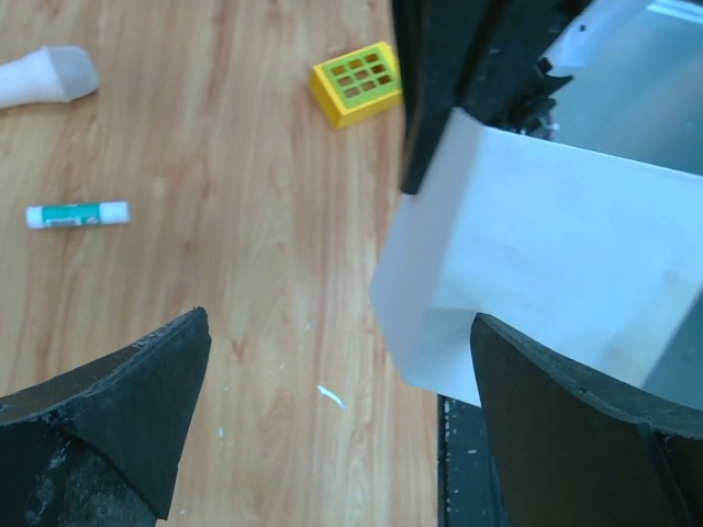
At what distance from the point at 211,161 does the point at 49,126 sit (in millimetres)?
153

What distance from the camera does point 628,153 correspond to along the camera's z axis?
64.0cm

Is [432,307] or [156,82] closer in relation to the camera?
[432,307]

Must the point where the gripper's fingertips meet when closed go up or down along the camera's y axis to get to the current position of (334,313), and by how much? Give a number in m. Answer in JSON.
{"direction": "down", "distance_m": 0.031}

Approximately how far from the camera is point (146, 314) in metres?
0.429

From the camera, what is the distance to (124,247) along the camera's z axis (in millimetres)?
439

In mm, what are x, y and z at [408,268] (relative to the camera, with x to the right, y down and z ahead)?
(21, 2, 181)

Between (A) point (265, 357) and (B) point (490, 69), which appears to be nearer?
(B) point (490, 69)

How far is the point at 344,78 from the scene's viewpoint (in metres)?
0.511

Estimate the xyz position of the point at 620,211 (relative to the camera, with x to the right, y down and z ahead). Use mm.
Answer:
(72, -14, 128)

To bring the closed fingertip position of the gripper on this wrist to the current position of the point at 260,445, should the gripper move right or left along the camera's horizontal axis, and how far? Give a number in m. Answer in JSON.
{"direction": "left", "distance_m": 0.079}

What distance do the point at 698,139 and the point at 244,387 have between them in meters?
0.708

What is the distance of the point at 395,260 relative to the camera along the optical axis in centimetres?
19.8

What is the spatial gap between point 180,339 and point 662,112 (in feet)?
2.547

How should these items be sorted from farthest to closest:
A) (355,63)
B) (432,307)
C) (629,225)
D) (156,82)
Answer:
(355,63), (156,82), (432,307), (629,225)

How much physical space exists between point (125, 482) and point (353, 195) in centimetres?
44.3

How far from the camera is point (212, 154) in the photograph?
48.4cm

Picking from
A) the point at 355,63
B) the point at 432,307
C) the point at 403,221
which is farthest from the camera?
the point at 355,63

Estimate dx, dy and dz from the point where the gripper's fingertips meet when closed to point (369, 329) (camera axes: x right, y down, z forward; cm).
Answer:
(2.2, 4.9, 33.5)

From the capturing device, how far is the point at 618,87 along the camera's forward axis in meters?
0.666

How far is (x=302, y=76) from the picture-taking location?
1.755 feet

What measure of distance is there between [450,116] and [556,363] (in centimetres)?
8.8

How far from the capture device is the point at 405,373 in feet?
0.570

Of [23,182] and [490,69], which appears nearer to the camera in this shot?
[490,69]

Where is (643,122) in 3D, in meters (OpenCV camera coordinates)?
(0.405, -0.196, 0.662)

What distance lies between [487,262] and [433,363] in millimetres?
44

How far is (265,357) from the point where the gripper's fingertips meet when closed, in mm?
317
